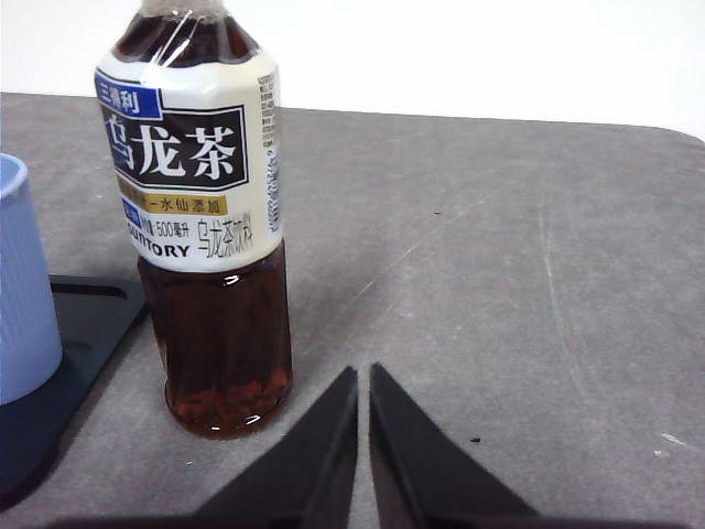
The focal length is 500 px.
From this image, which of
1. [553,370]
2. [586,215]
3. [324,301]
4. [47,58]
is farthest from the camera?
[47,58]

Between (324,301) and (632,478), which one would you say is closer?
(632,478)

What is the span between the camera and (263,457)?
0.080m

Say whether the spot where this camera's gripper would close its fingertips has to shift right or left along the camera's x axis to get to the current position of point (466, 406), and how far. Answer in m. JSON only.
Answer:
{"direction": "right", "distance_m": 0.056}

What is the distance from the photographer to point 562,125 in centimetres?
68.2

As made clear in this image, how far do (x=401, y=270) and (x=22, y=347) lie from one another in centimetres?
23.6

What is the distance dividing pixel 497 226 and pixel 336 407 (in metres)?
0.366

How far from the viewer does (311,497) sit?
70mm

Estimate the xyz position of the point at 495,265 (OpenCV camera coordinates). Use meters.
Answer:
(0.104, 0.002, 0.385)

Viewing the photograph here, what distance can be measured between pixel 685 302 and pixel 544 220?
13.1 centimetres

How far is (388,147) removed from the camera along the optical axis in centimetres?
58.1

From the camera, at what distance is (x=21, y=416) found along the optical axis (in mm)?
240

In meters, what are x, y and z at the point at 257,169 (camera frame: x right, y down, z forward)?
(-0.037, -0.034, 0.179)

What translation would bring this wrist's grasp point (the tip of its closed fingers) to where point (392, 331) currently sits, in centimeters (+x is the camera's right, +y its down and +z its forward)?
(1.9, 1.4, 19.2)

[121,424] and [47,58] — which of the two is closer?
[121,424]

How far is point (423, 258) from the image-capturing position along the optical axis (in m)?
0.387

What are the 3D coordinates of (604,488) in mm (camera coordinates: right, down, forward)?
(113, 105, 232)

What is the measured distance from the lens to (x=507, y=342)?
31.3 centimetres

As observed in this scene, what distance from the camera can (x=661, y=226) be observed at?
1.488ft

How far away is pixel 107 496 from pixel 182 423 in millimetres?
43

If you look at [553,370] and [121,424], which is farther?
[553,370]

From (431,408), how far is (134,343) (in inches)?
6.87

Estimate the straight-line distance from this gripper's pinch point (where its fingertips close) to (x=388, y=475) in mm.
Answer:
31

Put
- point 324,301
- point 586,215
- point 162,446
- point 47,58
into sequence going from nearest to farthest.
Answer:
point 162,446, point 324,301, point 586,215, point 47,58

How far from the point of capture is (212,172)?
0.168 metres

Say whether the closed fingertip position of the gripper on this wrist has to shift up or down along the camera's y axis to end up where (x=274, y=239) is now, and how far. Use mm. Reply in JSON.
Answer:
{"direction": "up", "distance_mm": 39}

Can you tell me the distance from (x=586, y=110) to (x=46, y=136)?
0.668 m
